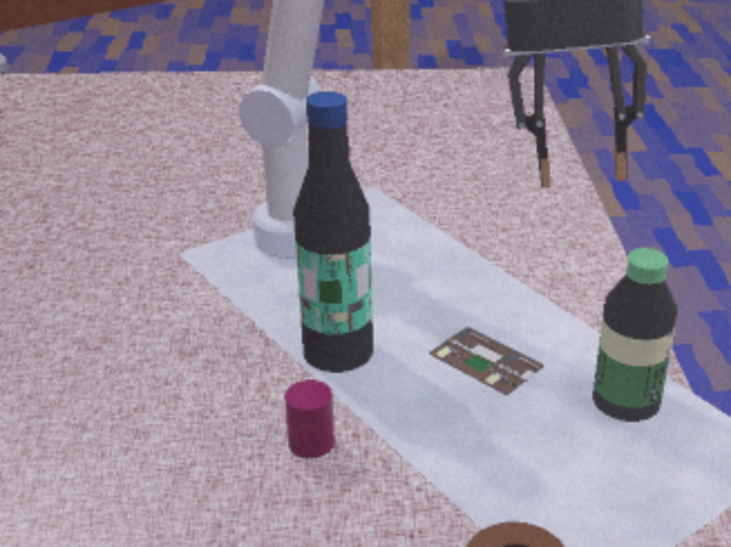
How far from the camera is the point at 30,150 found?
4.000ft

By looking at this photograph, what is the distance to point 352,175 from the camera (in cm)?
77.7

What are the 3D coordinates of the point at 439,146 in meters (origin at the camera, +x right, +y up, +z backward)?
(0.089, 0.153, -1.218)

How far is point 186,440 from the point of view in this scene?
0.79 m

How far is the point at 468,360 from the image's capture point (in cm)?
85.7

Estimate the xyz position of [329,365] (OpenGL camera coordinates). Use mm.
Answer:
(-29, -76, -846)

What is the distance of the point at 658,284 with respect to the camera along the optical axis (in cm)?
73.4

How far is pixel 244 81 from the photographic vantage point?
1.40m

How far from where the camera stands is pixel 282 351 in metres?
0.88

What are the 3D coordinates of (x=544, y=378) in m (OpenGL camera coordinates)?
(0.149, -0.088, -0.834)

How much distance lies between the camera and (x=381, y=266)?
989 millimetres

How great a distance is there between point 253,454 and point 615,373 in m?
0.28

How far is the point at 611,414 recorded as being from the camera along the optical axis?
788 mm
